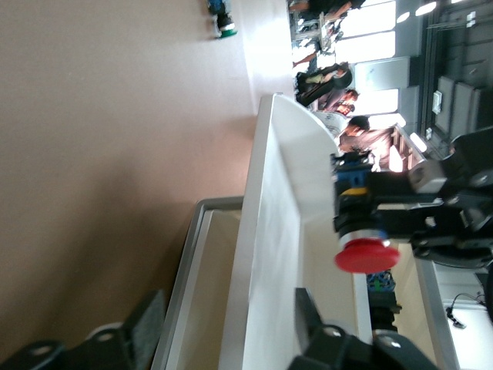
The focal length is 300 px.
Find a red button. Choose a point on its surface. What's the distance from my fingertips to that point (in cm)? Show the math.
Where the fingertips would meet: at (230, 301), depth ~ 16.4 cm
Red button: at (363, 256), depth ~ 17.5 cm
Ahead = object depth - fingertip depth = 17.5 - 16.4 = 1.1 cm
Right of the fingertips ~ 7.8 cm
Down from the fingertips ~ -2.2 cm
Straight-line distance = sqrt(ahead**2 + right**2 + down**2) = sqrt(1.1**2 + 7.8**2 + (-2.2)**2) = 8.2 cm
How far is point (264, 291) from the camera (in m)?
0.232
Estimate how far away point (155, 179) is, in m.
0.340
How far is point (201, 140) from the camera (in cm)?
45.9
